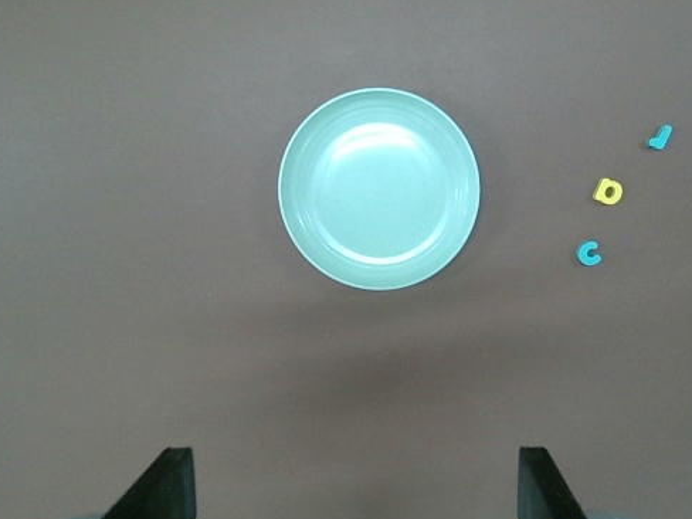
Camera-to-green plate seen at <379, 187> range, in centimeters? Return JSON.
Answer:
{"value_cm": 55.5}
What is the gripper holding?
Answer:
The gripper isn't holding anything.
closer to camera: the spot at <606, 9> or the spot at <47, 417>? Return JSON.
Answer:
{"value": "spot at <606, 9>"}
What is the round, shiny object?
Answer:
Plate
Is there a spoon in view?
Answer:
No, there's no spoon.
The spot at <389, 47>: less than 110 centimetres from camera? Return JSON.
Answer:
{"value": true}
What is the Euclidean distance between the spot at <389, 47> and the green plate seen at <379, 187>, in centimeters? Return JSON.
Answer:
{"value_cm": 13.8}
